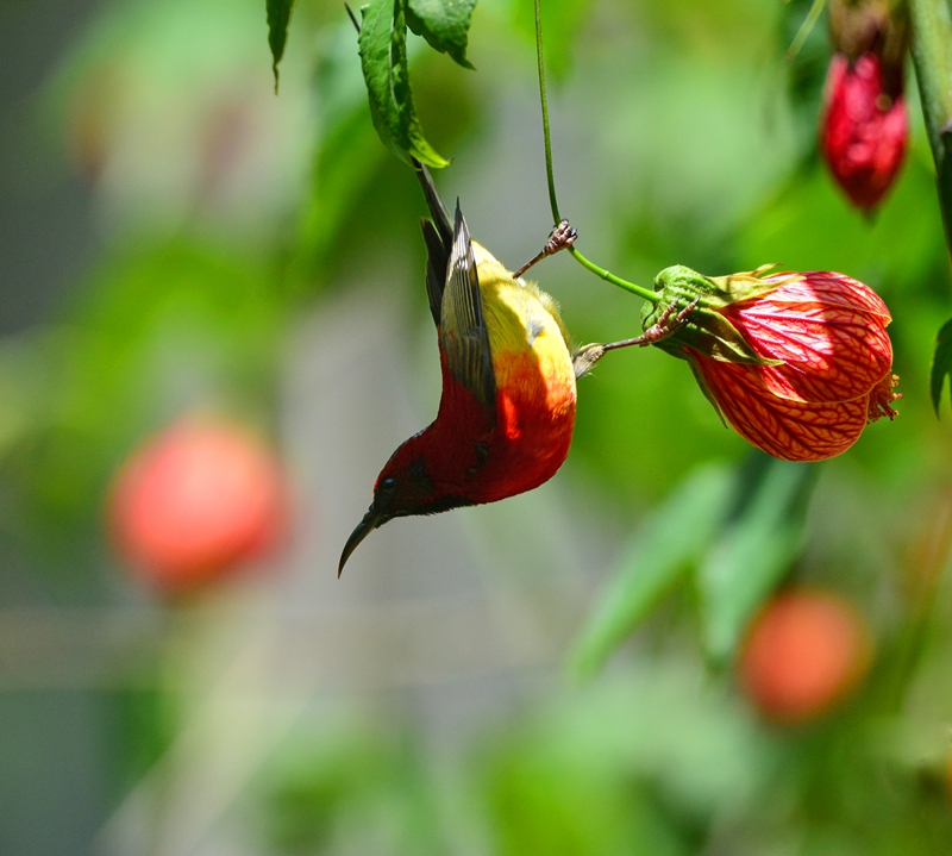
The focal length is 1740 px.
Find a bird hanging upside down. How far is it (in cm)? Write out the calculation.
Location: (484, 382)
Edges: (456, 507), (563, 222)
Apparent span = √((563 − 456)² + (507 − 222)²) = 304 px
Real span ≈ 4.8 cm
Distance = focal length × real span ÷ apparent span = 1740 × 4.8 ÷ 304 = 27.5 cm
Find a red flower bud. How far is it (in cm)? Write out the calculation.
Location: (785, 356)
Edges: (657, 287), (895, 411)
Apparent span = √((895 − 657)² + (411 − 287)²) = 268 px
Real span ≈ 3.8 cm
Distance = focal length × real span ÷ apparent span = 1740 × 3.8 ÷ 268 = 24.7 cm
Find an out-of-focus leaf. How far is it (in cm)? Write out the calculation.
Location: (656, 563)
Edges: (575, 670), (727, 468)
Apparent span = √((727 − 575)² + (670 − 468)²) = 253 px
Real span ≈ 5.1 cm
Distance = focal length × real span ÷ apparent span = 1740 × 5.1 ÷ 253 = 35.1 cm
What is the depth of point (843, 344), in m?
0.242
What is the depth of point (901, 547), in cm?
46.4
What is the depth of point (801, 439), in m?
0.242
